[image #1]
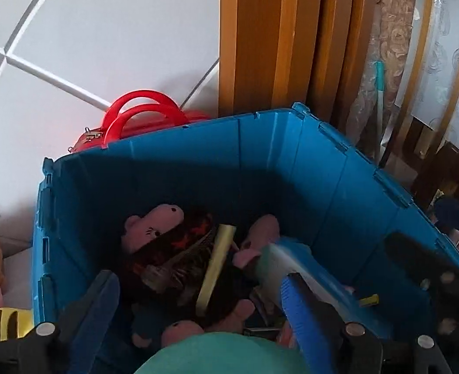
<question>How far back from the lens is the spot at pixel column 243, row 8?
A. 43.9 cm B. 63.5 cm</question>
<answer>A</answer>
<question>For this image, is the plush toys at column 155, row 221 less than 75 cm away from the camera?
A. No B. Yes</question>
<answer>B</answer>
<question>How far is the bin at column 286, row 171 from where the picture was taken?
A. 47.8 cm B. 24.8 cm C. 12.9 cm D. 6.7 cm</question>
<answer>A</answer>
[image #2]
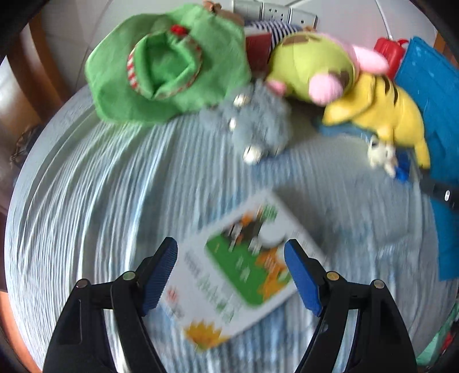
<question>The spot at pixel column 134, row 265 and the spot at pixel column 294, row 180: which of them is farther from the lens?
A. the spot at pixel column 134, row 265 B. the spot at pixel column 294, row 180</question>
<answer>B</answer>
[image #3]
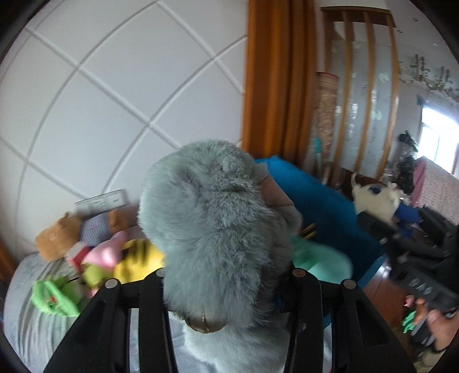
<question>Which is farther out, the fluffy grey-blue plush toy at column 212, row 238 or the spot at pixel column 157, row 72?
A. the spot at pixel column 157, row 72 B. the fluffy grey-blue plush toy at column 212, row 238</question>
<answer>A</answer>
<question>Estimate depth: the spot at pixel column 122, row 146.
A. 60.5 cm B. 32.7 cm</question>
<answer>A</answer>
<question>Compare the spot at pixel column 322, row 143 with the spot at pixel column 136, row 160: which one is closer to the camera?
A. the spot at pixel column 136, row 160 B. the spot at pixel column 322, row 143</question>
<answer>A</answer>
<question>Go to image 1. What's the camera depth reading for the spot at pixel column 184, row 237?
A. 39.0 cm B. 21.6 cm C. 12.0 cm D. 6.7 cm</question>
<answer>A</answer>
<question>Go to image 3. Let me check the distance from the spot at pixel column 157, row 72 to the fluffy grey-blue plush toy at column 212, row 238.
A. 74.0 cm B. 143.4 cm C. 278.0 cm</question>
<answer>A</answer>
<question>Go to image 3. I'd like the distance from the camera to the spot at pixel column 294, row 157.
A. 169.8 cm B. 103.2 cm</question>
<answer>B</answer>
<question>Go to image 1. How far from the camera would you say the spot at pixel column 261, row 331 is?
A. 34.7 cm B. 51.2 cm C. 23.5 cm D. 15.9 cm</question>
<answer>A</answer>
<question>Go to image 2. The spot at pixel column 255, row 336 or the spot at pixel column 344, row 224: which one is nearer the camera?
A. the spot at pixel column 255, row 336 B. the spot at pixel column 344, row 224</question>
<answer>A</answer>
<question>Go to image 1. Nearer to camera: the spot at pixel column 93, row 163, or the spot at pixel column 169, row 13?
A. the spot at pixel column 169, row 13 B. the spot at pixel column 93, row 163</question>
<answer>B</answer>
